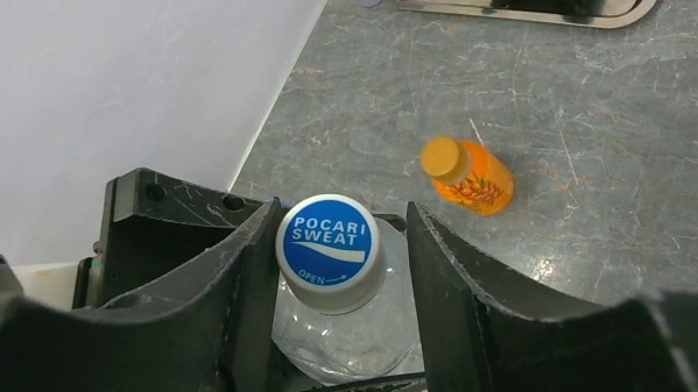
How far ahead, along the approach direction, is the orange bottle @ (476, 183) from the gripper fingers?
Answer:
around 16.6 centimetres
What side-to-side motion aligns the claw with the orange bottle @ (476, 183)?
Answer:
11.8 centimetres right
